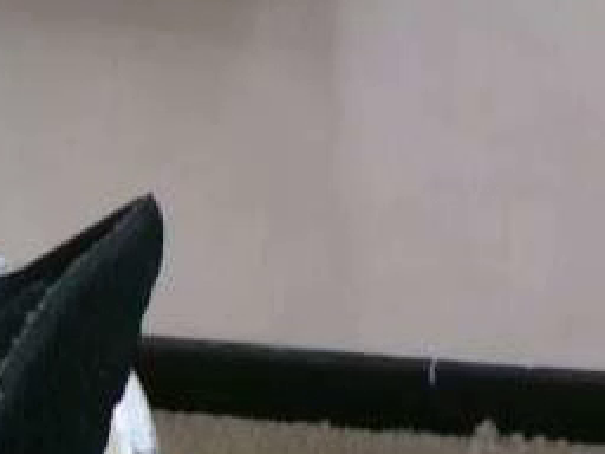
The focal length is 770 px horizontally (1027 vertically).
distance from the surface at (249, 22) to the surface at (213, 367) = 21.6 centimetres.
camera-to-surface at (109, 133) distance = 56.0 centimetres.
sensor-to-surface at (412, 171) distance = 53.4 centimetres.
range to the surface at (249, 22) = 51.0 centimetres.
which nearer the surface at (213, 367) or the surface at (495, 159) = The surface at (495, 159).
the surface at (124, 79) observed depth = 54.1 centimetres.
